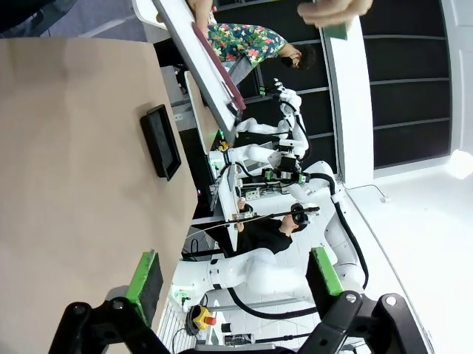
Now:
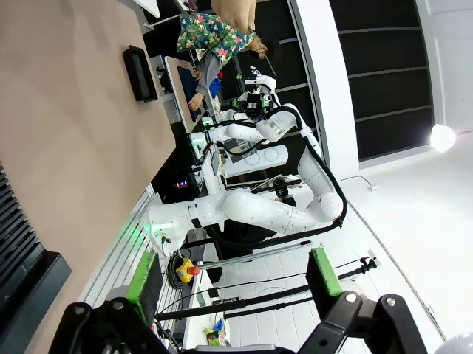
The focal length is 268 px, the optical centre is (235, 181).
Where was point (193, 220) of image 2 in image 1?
[214, 285]
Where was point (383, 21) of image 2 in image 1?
[410, 28]
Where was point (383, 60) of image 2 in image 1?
[407, 69]
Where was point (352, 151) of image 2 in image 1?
[367, 159]
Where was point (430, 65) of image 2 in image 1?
[453, 77]
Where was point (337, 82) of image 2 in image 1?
[358, 89]
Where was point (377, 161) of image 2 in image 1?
[391, 171]
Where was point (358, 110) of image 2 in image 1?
[377, 118]
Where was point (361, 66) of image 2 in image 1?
[384, 73]
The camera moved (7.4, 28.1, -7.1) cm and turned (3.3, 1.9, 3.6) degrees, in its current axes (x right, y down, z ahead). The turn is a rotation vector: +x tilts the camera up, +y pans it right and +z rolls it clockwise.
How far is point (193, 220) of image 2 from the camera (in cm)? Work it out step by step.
In image 1: (214, 285)
Lens distortion: too large to triangulate
Estimated depth ≈ 97.0 cm
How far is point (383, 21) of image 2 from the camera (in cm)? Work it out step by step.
In image 1: (410, 28)
Lens distortion: too large to triangulate
Estimated depth ≈ 397.8 cm
